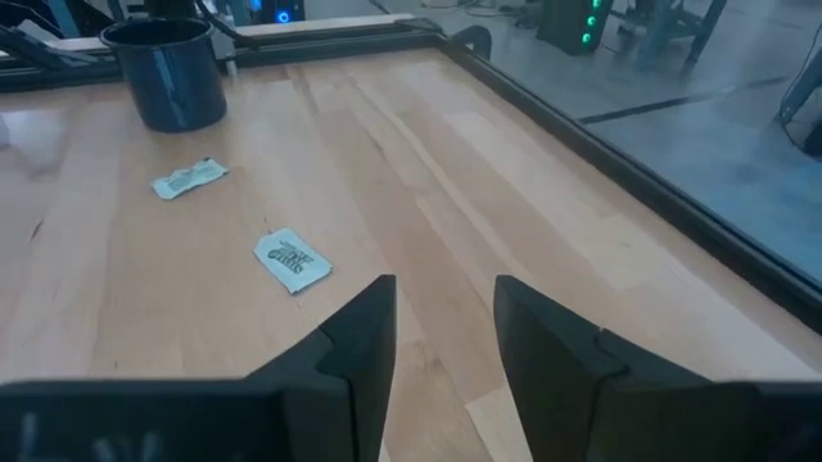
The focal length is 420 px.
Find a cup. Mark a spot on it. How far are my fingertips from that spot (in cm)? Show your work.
Where the fingertips would meet: pixel (454, 303), depth ≈ 10.9 cm
Cup: pixel (168, 69), depth ≈ 39.5 cm
Forward = object depth - fingertip depth = 39.5 - 10.9 = 28.6 cm
Right of the fingertips ≈ -24.3 cm
Down from the fingertips ≈ -17.3 cm
Distance = √(forward² + right² + down²) = √(28.6² + (-24.3)² + (-17.3)²) = 41.3 cm
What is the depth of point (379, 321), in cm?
7.8
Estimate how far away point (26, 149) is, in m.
0.399
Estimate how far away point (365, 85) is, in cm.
54.9
